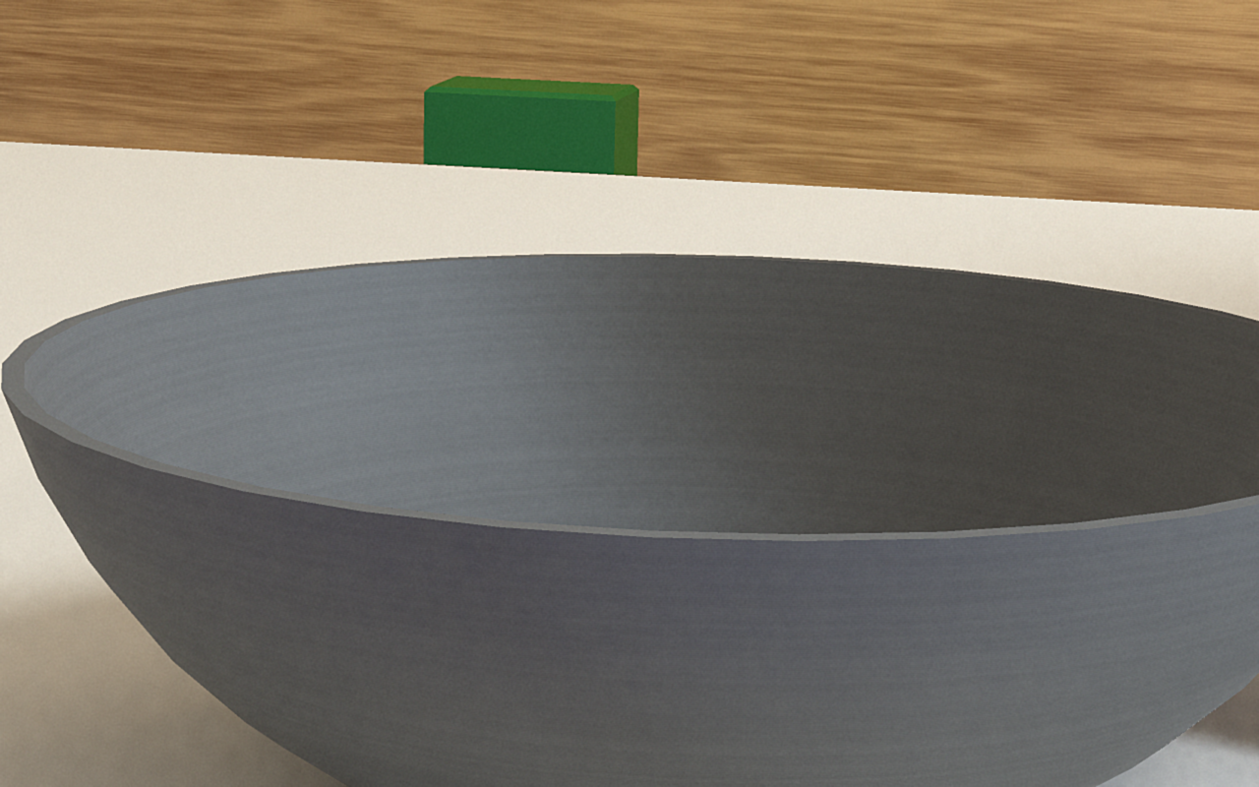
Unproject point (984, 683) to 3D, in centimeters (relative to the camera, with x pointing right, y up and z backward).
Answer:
(4.1, -3.3, -40.1)

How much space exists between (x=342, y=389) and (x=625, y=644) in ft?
0.527

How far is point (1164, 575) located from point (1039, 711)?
0.022m

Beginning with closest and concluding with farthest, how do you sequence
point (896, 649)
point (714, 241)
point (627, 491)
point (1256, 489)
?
point (896, 649)
point (1256, 489)
point (627, 491)
point (714, 241)

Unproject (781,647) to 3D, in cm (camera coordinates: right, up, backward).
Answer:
(1.7, -2.9, -39.1)

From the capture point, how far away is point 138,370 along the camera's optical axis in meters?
0.511

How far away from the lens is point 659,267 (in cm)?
56.8

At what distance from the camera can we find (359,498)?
1.759 ft

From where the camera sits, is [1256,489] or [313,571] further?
[1256,489]

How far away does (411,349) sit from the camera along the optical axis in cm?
55.3

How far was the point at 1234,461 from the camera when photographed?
1.681ft

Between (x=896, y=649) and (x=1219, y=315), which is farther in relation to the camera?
(x=1219, y=315)

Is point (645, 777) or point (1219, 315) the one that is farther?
point (1219, 315)

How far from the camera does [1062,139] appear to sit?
2.909m

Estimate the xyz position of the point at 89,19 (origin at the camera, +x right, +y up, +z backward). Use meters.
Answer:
(-0.506, 0.351, -3.257)

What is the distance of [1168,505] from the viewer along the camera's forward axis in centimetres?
52.0

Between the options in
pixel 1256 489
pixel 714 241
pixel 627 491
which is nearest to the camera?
pixel 1256 489

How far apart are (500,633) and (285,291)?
15.8 cm

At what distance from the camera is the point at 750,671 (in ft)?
1.292

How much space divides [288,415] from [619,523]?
56mm

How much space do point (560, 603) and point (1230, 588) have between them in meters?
0.082

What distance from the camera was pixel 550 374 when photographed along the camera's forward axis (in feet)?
1.839

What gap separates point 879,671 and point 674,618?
0.025 meters
